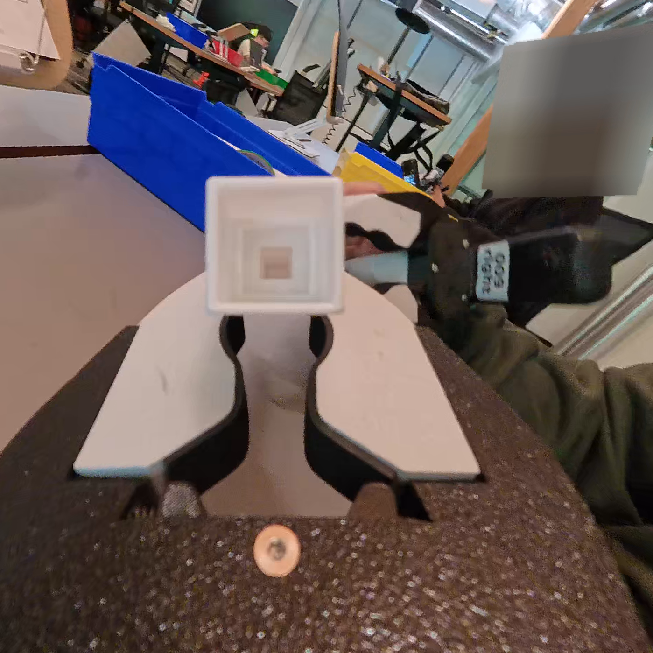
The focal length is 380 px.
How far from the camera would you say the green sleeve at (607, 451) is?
15.6in
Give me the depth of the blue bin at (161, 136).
14.7in
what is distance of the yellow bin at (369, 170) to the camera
30.5in
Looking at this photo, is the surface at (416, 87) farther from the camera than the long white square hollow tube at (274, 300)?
yes
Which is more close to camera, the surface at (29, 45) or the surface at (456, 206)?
the surface at (29, 45)
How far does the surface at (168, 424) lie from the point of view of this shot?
2.7in
